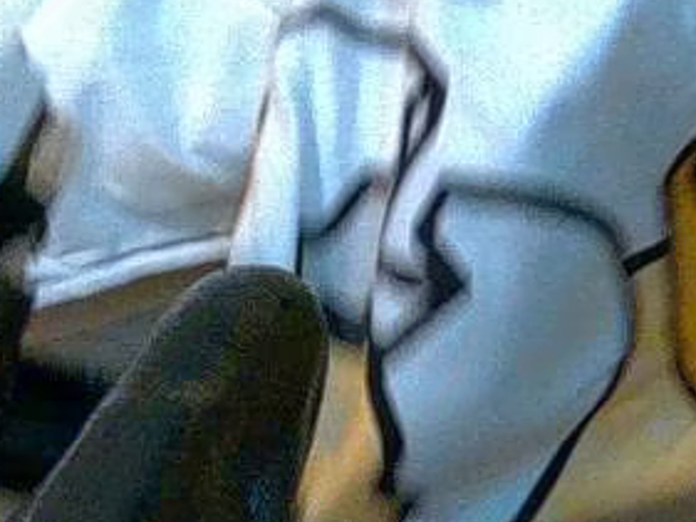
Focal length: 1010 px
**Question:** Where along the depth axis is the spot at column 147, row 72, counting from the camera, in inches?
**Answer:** 13.6in.

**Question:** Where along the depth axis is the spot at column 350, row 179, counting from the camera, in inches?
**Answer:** 11.8in.

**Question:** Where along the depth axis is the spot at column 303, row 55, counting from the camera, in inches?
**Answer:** 12.1in.

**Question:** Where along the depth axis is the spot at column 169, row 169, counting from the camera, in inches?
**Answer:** 13.8in.

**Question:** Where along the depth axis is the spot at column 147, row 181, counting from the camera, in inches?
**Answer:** 13.8in.

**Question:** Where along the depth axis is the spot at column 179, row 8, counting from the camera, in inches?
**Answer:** 13.4in.

